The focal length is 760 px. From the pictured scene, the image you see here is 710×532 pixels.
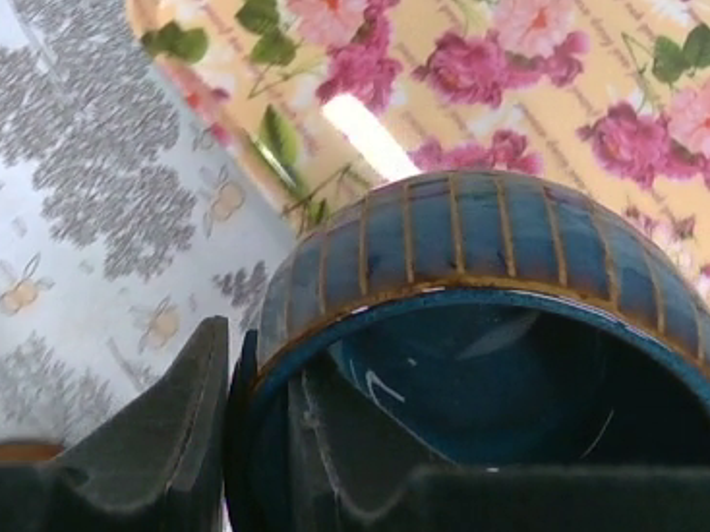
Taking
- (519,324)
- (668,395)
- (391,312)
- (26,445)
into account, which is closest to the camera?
(391,312)

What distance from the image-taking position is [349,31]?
306 millimetres

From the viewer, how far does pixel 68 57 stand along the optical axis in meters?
0.301

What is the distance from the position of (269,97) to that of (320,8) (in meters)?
0.041

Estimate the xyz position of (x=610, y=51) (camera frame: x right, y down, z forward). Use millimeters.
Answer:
(102, -87, 315)

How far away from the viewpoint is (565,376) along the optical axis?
0.522ft

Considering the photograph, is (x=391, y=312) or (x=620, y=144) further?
(x=620, y=144)

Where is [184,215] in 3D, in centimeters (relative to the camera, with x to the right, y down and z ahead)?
(-7.1, -2.1, 31.0)

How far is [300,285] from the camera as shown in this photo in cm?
11.8

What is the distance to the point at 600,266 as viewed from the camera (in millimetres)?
109

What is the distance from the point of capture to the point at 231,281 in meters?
0.314

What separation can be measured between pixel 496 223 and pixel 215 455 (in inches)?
2.02

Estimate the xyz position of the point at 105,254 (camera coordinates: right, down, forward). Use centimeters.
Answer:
(-10.4, -0.5, 30.8)

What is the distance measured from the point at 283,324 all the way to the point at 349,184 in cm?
20.2

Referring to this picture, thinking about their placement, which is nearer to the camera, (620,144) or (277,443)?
(277,443)

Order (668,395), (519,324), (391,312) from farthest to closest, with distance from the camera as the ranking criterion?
(519,324) → (668,395) → (391,312)

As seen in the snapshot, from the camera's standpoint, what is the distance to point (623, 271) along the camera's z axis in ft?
0.363

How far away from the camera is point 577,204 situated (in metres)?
0.122

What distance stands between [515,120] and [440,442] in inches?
7.02

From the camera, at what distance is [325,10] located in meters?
0.305

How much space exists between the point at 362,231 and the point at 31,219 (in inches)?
9.06

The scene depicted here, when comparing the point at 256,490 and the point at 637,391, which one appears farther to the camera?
the point at 637,391

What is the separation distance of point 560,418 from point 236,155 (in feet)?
0.579
